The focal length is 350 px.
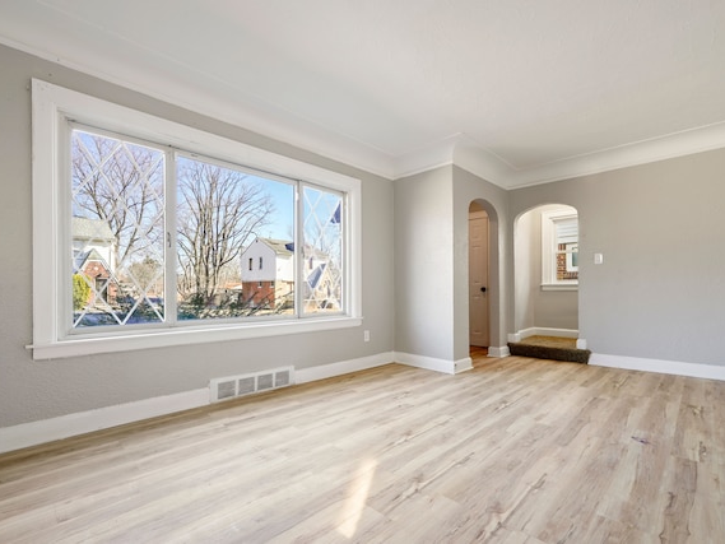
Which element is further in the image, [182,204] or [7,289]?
[182,204]

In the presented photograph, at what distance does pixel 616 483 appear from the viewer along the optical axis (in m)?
1.72

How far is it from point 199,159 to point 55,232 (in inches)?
45.8

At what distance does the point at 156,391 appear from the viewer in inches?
97.6

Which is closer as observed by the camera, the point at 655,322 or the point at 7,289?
the point at 7,289

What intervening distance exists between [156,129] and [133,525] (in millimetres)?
2441

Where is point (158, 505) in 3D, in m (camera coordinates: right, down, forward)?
(-0.90, 1.02, 1.50)

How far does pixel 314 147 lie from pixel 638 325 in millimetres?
4175

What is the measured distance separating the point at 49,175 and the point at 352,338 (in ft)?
9.53

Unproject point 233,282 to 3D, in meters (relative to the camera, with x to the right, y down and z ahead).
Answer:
(-1.17, 0.09, 3.11)

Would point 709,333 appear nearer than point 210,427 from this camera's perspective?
No

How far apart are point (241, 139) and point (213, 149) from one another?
29 centimetres

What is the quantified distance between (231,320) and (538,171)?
4.31m

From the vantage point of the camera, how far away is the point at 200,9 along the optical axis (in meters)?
1.95

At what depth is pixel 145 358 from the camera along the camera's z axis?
243cm

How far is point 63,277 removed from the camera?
85.4 inches

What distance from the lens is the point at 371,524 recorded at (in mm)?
1401

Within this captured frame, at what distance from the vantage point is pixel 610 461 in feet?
6.36

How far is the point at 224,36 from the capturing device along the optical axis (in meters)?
2.17

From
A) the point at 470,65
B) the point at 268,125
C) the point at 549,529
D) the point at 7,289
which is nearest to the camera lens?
the point at 549,529

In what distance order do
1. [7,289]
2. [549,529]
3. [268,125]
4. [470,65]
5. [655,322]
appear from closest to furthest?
1. [549,529]
2. [7,289]
3. [470,65]
4. [268,125]
5. [655,322]

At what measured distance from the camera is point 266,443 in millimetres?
2100

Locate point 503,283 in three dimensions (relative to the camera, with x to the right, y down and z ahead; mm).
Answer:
(1977, 159, 4935)
